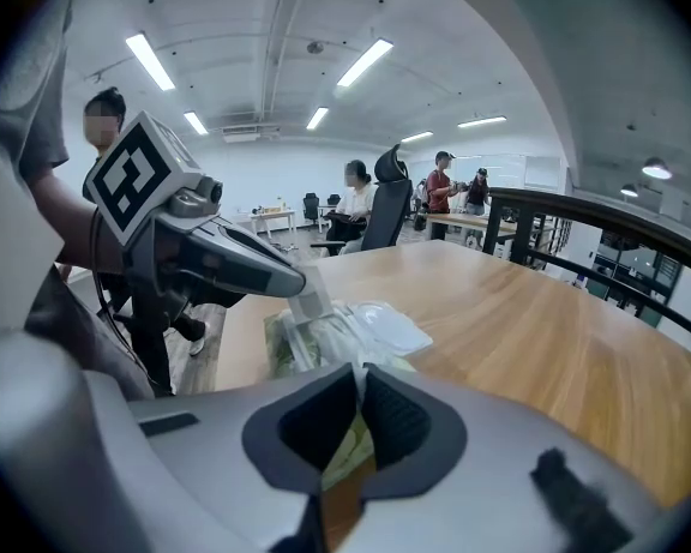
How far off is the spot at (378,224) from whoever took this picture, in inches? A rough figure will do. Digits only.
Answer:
38
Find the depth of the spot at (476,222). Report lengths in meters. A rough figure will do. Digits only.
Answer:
1.41
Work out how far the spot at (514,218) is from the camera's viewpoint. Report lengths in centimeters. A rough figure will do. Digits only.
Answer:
155
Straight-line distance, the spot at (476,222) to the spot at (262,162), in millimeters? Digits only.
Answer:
5315
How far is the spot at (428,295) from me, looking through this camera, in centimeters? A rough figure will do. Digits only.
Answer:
33
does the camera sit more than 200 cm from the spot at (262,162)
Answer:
Yep.
